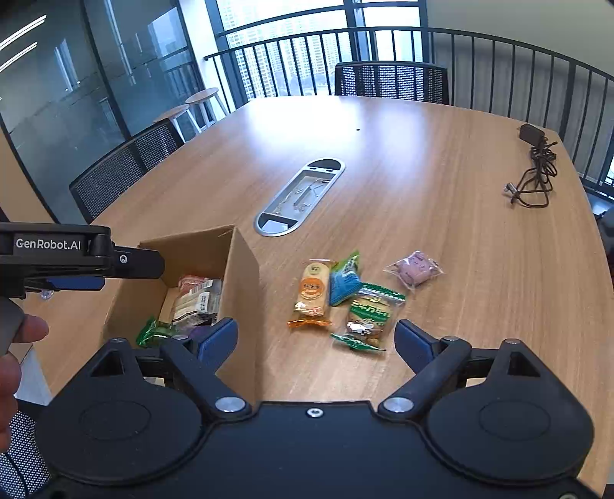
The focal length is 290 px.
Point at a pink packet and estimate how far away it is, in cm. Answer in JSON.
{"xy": [413, 266], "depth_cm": 34.1}
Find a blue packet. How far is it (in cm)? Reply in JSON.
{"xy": [344, 280], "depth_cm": 34.1}
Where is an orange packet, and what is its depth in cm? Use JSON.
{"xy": [311, 293], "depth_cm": 34.1}
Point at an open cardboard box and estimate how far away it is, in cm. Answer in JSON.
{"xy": [241, 276], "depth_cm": 31.3}
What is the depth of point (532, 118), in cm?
113.5
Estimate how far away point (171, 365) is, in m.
0.073
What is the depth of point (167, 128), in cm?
86.9
